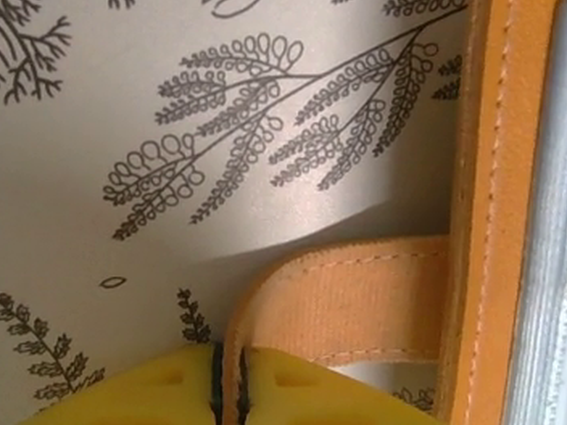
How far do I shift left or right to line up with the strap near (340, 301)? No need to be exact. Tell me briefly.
16 mm to the right, approximately.
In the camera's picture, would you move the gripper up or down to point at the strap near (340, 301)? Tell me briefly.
Needs to go up.
